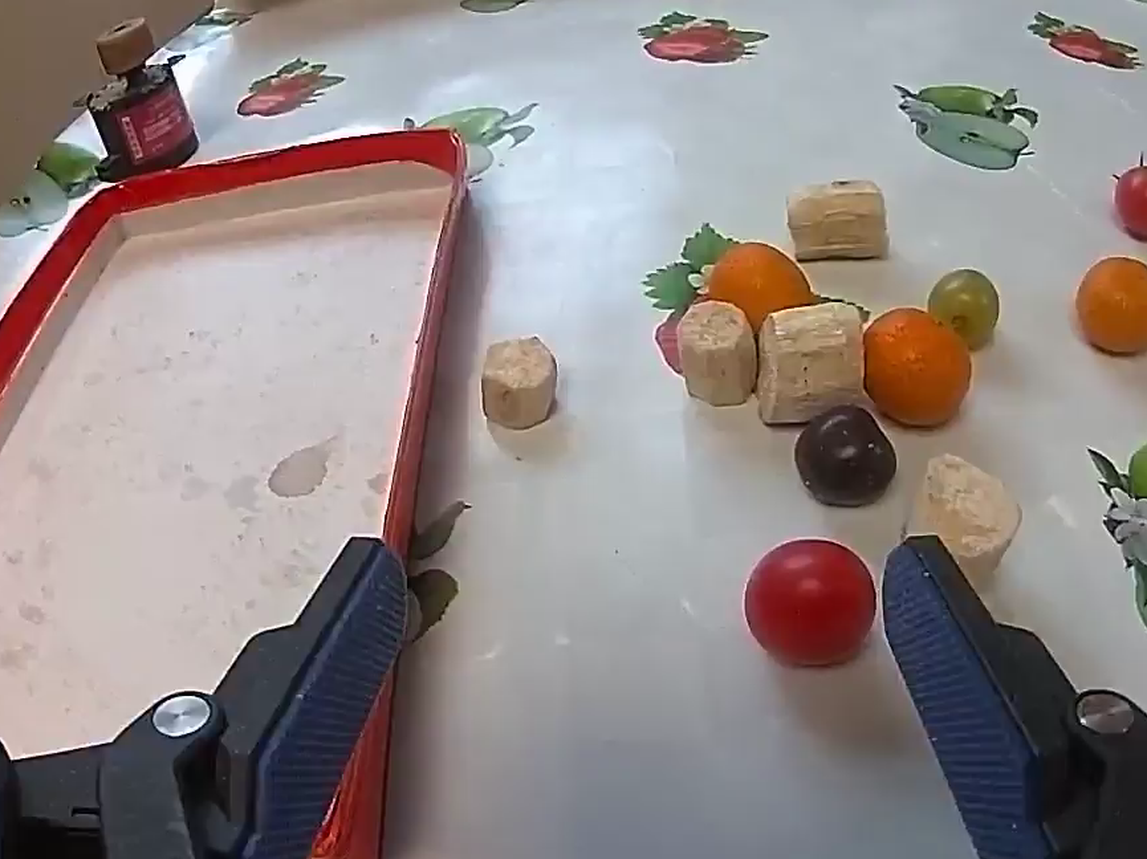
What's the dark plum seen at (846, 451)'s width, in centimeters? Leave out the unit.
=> 2.7
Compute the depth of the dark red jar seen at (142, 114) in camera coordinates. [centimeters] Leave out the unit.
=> 39.3
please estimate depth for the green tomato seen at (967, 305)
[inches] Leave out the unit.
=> 10.1
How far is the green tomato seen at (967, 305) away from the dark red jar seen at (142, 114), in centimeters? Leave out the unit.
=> 43.2
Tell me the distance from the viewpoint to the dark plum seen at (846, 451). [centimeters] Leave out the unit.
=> 21.4
